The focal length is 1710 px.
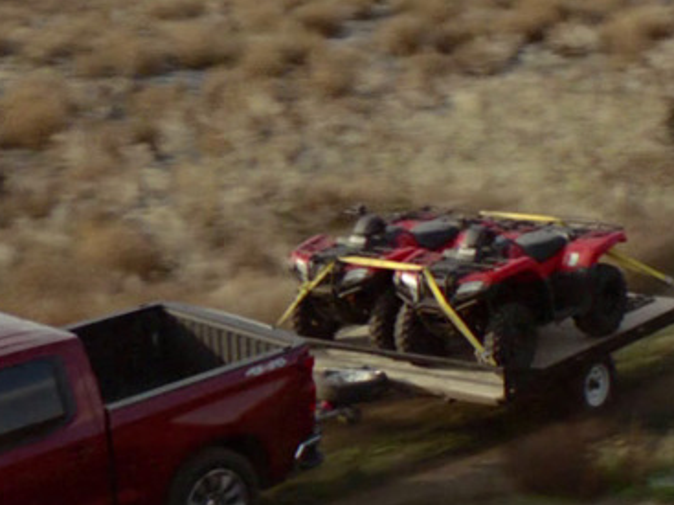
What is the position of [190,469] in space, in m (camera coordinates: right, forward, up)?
(-0.88, 10.20, -1.29)

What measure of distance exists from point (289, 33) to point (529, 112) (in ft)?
20.7

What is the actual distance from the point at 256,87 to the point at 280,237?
7.65 m

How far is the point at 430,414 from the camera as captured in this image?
43.1 ft

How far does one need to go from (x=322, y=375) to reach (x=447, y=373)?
2.80 ft

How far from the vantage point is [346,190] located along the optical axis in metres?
21.1

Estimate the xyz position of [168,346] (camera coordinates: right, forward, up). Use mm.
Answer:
(-1146, 11583, -635)

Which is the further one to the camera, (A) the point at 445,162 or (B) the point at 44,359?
(A) the point at 445,162

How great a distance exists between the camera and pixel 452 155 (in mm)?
22673

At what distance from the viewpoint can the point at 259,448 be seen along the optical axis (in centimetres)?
1064

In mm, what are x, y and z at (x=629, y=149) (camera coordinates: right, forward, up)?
(3479, 22059, 1269)

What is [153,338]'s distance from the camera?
11.6 meters

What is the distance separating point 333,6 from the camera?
1238 inches

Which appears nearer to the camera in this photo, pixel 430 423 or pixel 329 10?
pixel 430 423

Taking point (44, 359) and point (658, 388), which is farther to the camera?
point (658, 388)

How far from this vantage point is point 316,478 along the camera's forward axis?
38.9ft

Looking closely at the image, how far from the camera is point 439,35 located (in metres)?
29.1

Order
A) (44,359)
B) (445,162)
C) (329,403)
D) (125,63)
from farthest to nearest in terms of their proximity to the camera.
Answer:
(125,63), (445,162), (329,403), (44,359)

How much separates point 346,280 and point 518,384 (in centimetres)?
183

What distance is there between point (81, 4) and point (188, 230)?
15.4 meters

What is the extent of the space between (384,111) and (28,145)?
17.0 feet

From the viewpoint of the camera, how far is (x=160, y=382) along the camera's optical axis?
1155cm

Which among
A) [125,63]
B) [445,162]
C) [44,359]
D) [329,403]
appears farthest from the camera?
[125,63]
